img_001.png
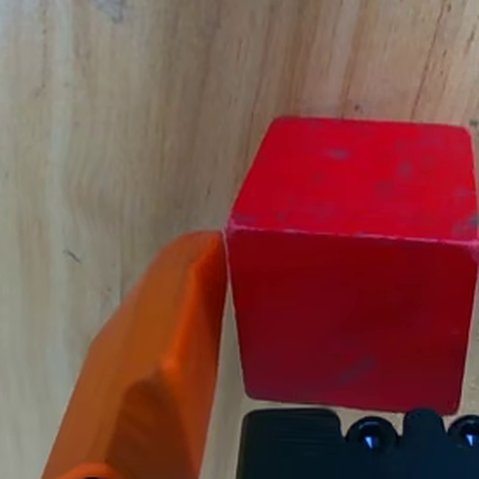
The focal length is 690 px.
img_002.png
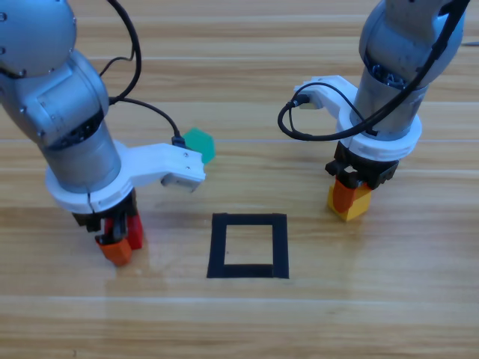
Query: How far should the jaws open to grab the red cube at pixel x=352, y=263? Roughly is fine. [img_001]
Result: 38 mm
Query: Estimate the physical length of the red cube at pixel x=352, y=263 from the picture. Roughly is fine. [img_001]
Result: 54 mm
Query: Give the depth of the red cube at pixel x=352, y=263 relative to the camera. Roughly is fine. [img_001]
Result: 104 mm
